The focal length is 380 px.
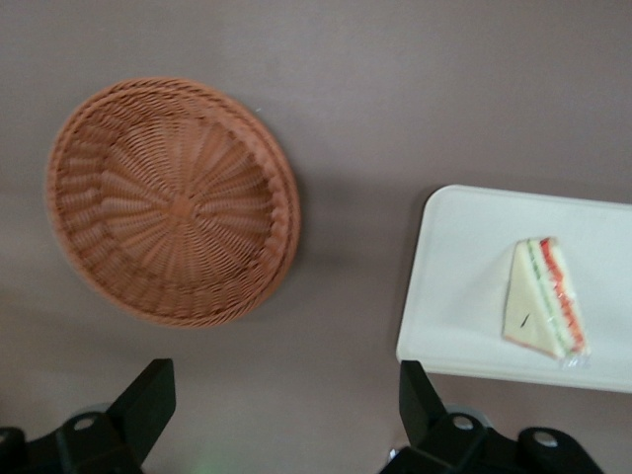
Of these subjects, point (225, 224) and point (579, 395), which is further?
point (579, 395)

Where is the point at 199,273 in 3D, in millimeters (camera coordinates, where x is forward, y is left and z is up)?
(503, 156, -40)

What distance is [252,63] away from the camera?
0.436 metres

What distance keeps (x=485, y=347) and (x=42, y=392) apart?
2.194ft

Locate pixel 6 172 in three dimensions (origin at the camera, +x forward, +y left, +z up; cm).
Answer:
(48.4, 39.6, 8.9)

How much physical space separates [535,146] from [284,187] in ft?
0.994

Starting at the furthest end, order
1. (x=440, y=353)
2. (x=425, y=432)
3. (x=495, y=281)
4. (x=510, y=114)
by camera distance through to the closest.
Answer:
(x=440, y=353)
(x=495, y=281)
(x=510, y=114)
(x=425, y=432)

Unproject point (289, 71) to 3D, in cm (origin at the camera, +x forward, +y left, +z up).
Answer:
(43.7, 3.3, 19.5)

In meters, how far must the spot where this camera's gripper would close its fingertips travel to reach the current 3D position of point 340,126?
0.349

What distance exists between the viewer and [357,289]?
519 millimetres

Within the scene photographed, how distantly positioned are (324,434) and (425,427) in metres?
0.544

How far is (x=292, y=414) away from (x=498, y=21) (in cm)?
58.4

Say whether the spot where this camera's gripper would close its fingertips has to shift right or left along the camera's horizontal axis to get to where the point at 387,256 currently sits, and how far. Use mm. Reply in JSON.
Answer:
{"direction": "right", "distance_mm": 102}

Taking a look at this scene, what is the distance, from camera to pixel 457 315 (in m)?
0.526

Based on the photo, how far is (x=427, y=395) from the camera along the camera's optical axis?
118 mm

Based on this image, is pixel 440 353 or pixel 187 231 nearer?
pixel 187 231

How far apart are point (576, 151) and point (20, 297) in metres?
0.758

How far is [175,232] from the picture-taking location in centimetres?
48.6

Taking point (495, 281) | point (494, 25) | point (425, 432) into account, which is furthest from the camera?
point (495, 281)

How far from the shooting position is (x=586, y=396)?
0.560 m

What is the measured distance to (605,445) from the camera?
586 mm

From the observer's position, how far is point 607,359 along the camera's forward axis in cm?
54.0

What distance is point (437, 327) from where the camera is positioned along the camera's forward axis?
53.2 centimetres

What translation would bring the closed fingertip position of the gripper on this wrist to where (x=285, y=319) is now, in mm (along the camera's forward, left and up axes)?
(372, 34, -56)

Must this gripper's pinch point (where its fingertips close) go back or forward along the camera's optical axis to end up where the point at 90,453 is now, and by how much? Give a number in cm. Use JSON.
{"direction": "back", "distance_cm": 7.2}

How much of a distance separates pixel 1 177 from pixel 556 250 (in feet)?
2.333
